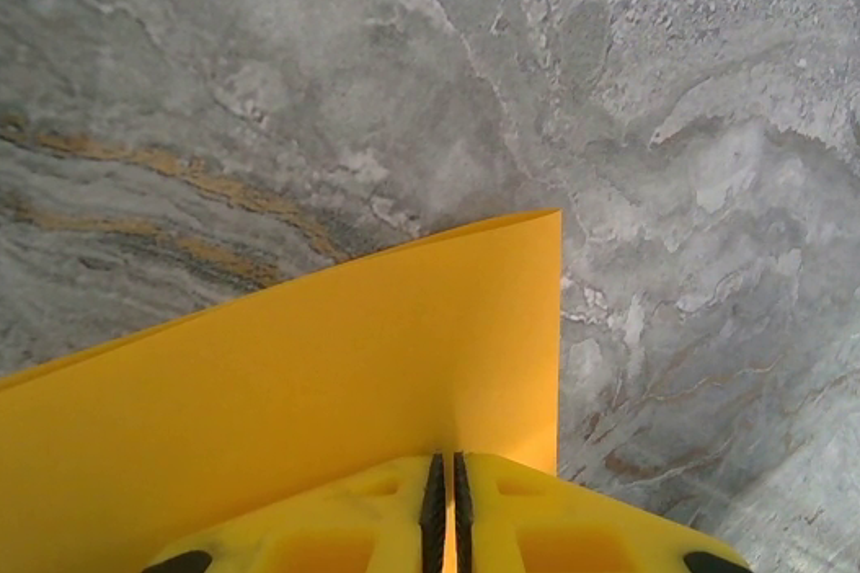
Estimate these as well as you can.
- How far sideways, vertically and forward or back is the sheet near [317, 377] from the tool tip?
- left: 1.6 cm, up: 2.4 cm, back: 0.6 cm
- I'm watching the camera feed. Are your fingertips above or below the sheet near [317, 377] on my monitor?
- below
